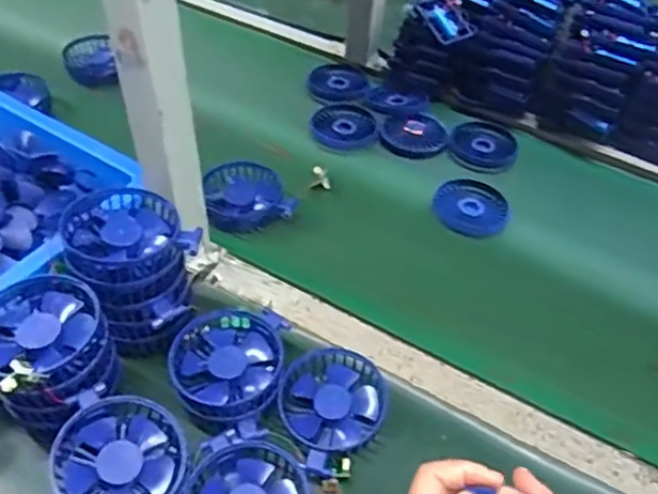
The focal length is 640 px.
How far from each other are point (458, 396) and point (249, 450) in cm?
18.5

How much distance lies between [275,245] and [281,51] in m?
0.272

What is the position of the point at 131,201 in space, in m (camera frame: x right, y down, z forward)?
(-0.167, -0.039, 0.551)

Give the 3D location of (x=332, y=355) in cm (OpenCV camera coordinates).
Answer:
(0.3, 9.4, 55.9)

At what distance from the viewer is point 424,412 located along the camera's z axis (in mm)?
553

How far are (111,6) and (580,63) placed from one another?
584 mm

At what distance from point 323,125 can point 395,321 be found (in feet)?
1.098

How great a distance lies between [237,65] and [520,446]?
0.556 metres

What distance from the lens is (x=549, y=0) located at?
2.991 feet

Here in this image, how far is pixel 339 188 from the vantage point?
0.758 m

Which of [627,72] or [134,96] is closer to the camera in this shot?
[134,96]

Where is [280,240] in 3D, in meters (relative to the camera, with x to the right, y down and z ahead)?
(-0.061, -0.009, 0.806)

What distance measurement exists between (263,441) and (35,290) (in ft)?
0.708

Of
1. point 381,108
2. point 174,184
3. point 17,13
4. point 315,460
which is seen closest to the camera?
point 315,460

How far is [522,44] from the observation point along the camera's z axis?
2.759ft

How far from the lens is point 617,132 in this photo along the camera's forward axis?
2.638 ft

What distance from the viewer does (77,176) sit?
0.657 meters

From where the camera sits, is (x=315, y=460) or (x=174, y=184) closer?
(x=315, y=460)

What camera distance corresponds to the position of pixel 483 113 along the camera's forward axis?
2.862 ft

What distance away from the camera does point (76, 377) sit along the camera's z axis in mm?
481

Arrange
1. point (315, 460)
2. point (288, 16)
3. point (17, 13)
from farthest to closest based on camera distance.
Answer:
point (17, 13) > point (288, 16) > point (315, 460)

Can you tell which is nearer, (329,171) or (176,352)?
(176,352)

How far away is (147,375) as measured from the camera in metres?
0.547
